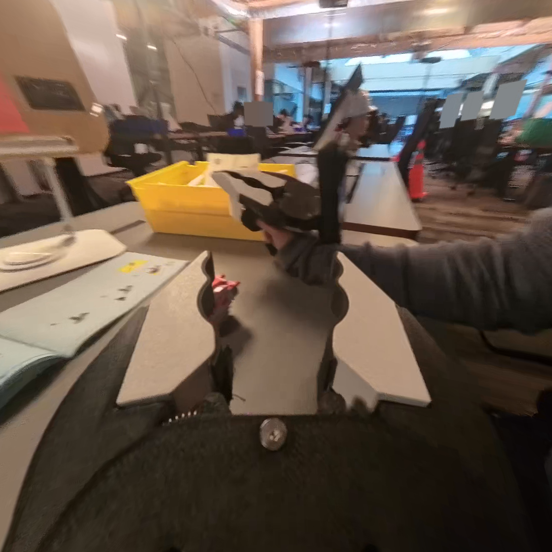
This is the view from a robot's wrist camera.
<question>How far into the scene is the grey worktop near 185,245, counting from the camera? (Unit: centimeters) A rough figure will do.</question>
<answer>44 cm</answer>
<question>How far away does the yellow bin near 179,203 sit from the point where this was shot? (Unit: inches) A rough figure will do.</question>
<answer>17 in</answer>
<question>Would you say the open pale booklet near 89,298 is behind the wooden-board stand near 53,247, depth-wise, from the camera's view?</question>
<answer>no</answer>
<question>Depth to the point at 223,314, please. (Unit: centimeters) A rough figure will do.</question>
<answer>26 cm</answer>
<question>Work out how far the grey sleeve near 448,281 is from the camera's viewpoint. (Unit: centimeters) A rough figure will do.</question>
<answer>25 cm</answer>
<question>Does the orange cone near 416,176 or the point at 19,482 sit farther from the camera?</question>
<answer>the orange cone near 416,176</answer>
